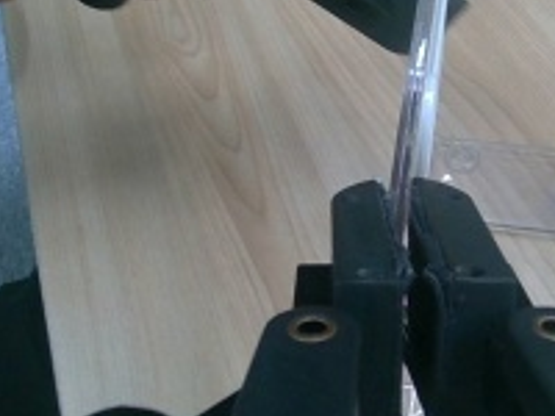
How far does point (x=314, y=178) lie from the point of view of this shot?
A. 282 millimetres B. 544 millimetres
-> A
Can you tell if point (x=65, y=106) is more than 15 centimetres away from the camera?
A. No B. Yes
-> B
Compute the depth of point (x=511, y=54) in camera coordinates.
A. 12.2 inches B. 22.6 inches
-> A
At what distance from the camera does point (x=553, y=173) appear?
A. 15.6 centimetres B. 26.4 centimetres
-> B
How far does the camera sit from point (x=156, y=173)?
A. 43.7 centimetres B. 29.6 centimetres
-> B
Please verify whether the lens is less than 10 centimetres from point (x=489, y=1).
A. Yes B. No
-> B
